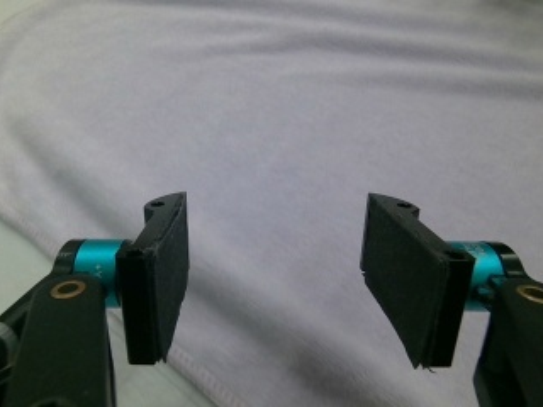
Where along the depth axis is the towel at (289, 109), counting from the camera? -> The towel at (289, 109) sits about 22.3 centimetres away.
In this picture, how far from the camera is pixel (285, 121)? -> It's 21.6 centimetres away.
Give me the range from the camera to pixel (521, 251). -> Depth: 17.3 centimetres.
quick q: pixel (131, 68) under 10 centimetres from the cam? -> No
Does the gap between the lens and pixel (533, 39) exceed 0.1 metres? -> Yes
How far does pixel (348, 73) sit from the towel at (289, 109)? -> About 5.2 centimetres.
